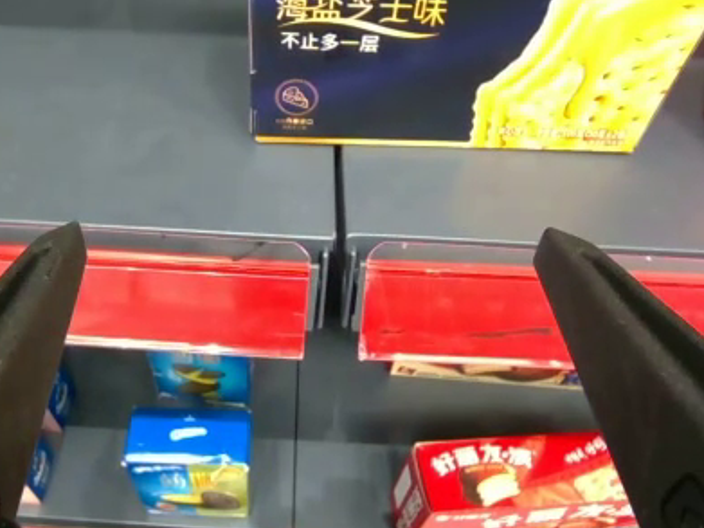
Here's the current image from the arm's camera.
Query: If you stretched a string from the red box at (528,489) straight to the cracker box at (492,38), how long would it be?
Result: Estimated: 14.9 inches.
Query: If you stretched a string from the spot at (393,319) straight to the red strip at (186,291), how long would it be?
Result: Estimated: 3.0 inches.
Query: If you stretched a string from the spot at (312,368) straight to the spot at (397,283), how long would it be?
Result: Estimated: 16.9 inches.
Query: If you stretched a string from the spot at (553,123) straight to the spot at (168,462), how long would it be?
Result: Estimated: 13.9 inches.
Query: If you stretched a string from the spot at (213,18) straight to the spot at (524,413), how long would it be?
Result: Estimated: 19.6 inches.
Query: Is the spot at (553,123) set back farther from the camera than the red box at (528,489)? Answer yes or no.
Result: No
